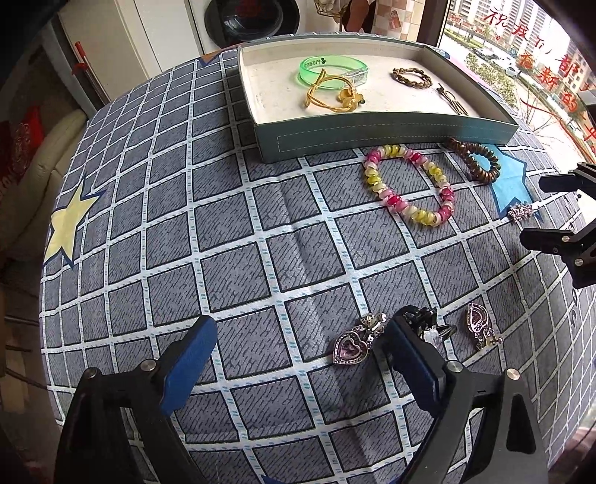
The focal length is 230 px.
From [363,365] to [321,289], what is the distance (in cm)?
4.8

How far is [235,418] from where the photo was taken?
9.9 centimetres

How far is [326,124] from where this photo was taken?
5.14 inches

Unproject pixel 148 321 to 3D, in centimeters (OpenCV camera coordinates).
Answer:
(-9.7, 4.3, 11.9)

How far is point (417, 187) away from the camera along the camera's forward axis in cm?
14.6

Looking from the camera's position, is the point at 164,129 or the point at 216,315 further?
the point at 164,129

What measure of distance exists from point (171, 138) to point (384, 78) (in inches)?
9.65

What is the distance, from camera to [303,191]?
14.7cm

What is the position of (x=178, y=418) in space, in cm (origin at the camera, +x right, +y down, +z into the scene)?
(-7.3, 9.8, 9.7)

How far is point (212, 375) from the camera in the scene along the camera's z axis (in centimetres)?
10.8

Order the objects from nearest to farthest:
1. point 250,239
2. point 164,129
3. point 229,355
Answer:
point 229,355, point 250,239, point 164,129

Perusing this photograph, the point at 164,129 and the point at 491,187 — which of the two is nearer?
the point at 491,187

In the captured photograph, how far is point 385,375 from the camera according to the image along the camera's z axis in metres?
0.105

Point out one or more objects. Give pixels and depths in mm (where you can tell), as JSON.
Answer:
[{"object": "black clip", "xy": [428, 327], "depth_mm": 100}, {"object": "pink-yellow bead bracelet", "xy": [410, 185]}, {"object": "green bangle", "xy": [331, 71]}, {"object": "grey checked cloth", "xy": [223, 242], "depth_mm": 136}, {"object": "yellow hair tie", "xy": [331, 94]}, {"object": "washing machine", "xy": [254, 19]}]

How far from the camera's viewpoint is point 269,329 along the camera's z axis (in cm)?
11.8

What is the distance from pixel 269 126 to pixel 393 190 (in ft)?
0.302

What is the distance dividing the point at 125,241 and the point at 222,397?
0.133m

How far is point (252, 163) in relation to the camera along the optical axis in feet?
0.509
